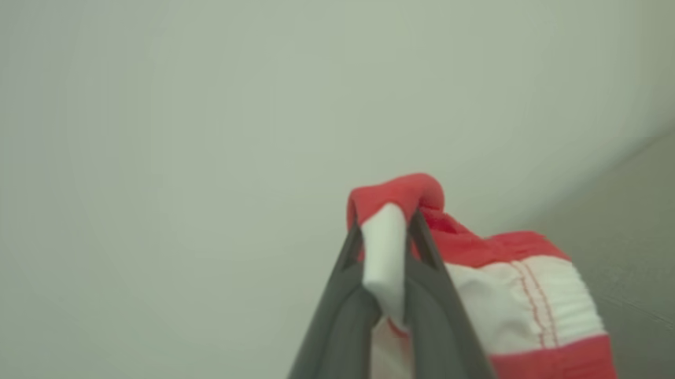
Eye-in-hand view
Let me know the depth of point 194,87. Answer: about 454mm
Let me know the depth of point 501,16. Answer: about 601mm
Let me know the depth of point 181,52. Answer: about 436mm
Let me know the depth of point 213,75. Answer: about 458mm
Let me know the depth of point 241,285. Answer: about 545mm
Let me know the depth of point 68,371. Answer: about 479mm
